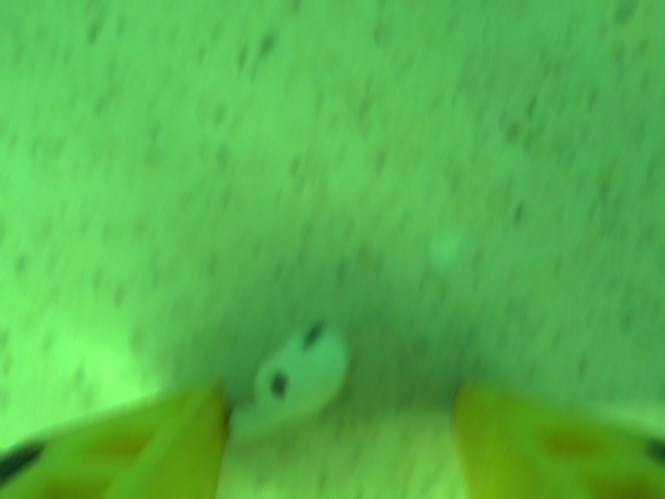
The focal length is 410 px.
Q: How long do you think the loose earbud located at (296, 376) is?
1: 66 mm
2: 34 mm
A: 2
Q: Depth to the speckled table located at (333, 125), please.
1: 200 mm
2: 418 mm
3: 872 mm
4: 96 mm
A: 4
